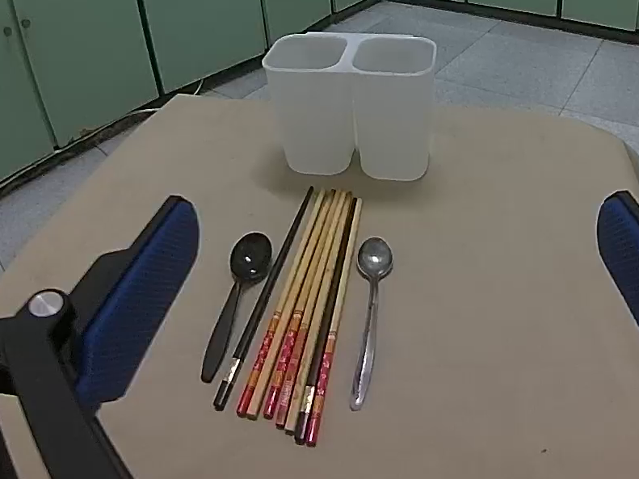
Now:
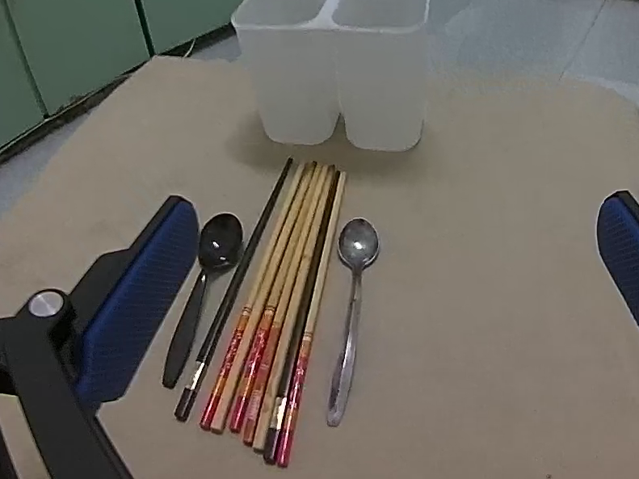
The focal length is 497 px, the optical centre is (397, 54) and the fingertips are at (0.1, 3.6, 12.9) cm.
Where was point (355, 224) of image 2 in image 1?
[371, 241]
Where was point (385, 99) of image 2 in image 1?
[397, 135]
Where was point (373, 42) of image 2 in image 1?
[387, 84]
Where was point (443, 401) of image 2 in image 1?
[453, 389]
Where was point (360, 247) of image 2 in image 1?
[376, 261]
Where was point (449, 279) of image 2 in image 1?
[456, 288]
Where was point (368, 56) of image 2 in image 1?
[383, 97]
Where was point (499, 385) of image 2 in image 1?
[503, 376]
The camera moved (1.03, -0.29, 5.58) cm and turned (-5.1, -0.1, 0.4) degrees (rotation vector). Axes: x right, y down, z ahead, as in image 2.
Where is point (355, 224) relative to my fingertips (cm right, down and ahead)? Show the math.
Same point in image 1: (371, 241)
Lens distortion: too large to triangulate
Estimated depth ≈ 33.1 cm
Right of the camera ≈ -3.0 cm
Down from the camera ≈ 11.8 cm
From the fingertips = (right, down, depth) - fingertips = (-3.0, 11.8, 33.1) - (0.1, 3.6, 12.9) = (-3.1, 8.2, 20.2) cm
Would the fingertips close on that exact spot? no
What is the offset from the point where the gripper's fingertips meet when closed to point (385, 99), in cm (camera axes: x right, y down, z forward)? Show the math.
Same point in image 1: (397, 135)
Lens distortion: small
Without the rotation = (397, 135) rotated by (5.1, 0.1, -0.4) degrees = (398, 90)
Parallax in x = 398 - 385 = 13 px
Pixels from centre = 398 - 397 = 1 px
Depth = (focal length · move right - pixels from centre · move ahead) / parallax = (497 · 1.03 - 1 · 5.58) / 13 = (511.91 - 5.58) / 13 = 506.33 / 13 = 38.9 cm
Right of the camera = (x - centre x) · depth / focal length = (385 - 397) · 38.9 / 497 = -0.9 cm
Down from the camera = (y - centre y) · depth / focal length = (99 - 54) · 38.9 / 497 = 3.5 cm
From the fingertips = (right, down, depth) - fingertips = (-0.9, 3.5, 38.9) - (0.1, 3.6, 12.9) = (-1.0, -0.1, 26.0) cm
Would the fingertips close on that exact spot? no
